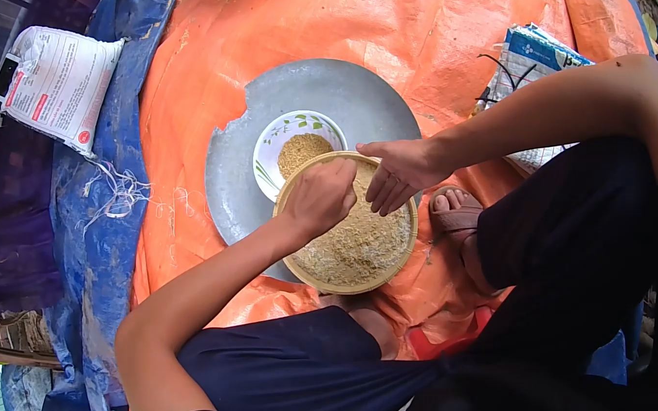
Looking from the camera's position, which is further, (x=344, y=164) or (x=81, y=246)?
(x=81, y=246)

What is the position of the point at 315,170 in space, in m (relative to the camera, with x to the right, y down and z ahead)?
(-0.017, -0.045, 0.386)

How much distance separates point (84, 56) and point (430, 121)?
1.030m

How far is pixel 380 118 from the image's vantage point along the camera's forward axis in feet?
2.037

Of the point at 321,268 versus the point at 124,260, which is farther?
the point at 124,260

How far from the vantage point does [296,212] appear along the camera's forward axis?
15.13 inches

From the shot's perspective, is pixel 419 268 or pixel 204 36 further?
pixel 204 36

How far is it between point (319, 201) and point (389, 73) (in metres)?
0.404

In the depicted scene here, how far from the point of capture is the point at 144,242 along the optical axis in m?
0.783

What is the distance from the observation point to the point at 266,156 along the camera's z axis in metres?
0.626

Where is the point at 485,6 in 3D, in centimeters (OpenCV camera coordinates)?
(40.7, -49.4, 55.7)

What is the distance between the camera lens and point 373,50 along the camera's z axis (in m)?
0.638

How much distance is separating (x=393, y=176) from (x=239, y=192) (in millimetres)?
398

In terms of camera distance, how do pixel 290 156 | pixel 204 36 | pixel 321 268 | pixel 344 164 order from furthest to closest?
1. pixel 204 36
2. pixel 290 156
3. pixel 321 268
4. pixel 344 164

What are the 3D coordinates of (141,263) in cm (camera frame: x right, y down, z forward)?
(-55.5, 18.0, 75.5)

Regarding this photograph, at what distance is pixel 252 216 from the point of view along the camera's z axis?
26.77 inches

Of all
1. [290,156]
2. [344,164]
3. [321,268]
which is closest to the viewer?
[344,164]

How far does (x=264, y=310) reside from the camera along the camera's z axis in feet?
2.168

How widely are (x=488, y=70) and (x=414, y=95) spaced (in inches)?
7.78

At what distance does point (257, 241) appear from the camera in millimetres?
359

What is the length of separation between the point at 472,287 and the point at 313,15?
73.0 cm

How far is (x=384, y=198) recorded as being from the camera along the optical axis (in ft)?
1.461

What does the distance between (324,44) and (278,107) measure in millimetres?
193
